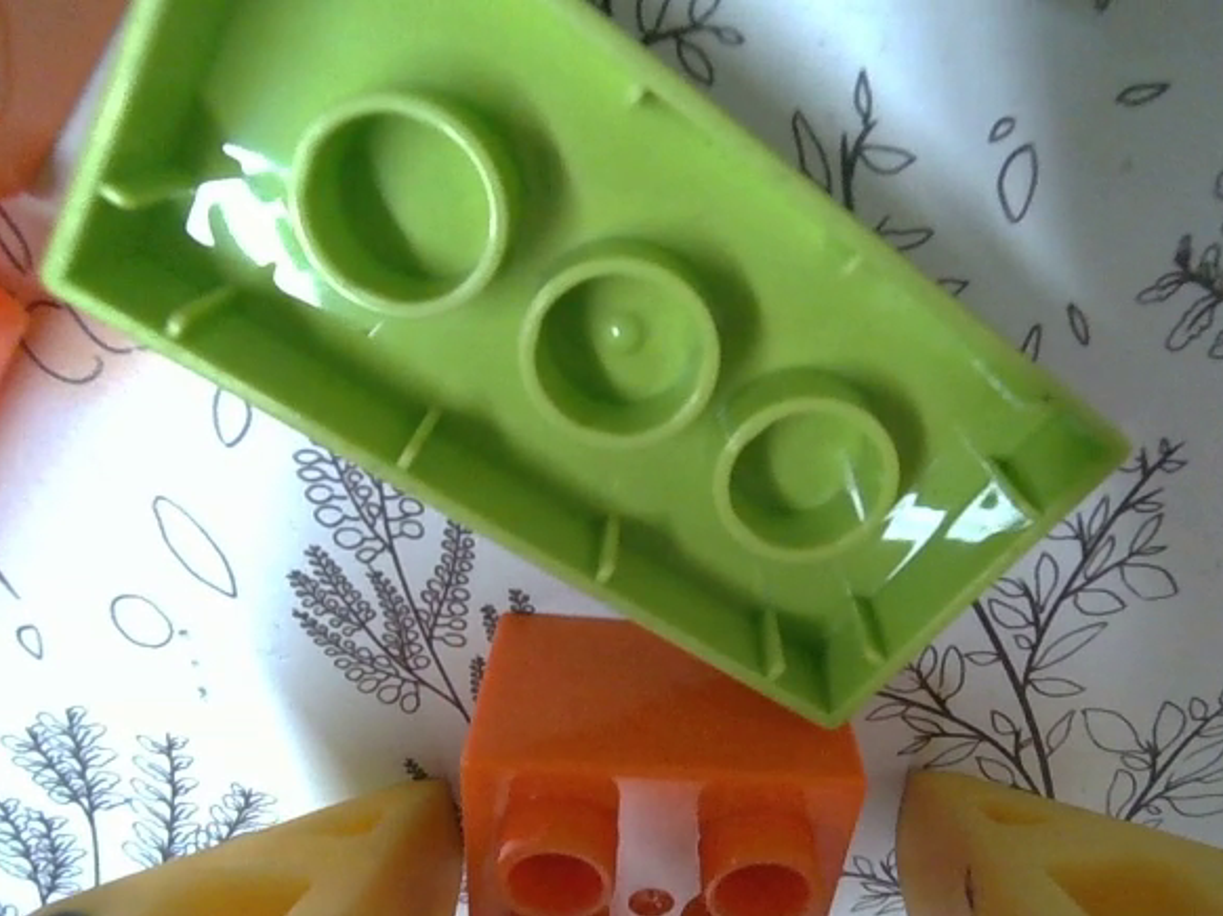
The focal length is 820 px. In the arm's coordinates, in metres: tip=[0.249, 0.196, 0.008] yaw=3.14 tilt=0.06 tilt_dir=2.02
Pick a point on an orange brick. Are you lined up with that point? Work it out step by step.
Orange brick: pixel (662, 820)
Where the gripper would land: (678, 816)
Error right in the picture ≈ -0.002 m
Error up in the picture ≈ 0.020 m
Picture right, in the arm's axes = (cos(yaw), sin(yaw)) = (cos(3.14), sin(3.14)) = (-1.000, 0.002)
Picture up, in the arm's axes = (-sin(yaw), cos(yaw)) = (-0.002, -1.000)
Move = error right × picture right + error up × picture up = -0.002 × (-1.000, 0.002) + 0.020 × (-0.002, -1.000) = (0.002, -0.020) m
Goal = tip + move = (0.249, 0.196) + (0.002, -0.020) = (0.251, 0.176) m
Distance to move = √(0.002² + (-0.020)²) = 0.02010 m
Lined up (within 0.02 m)? 0.02010 ≥ 0.02, so no
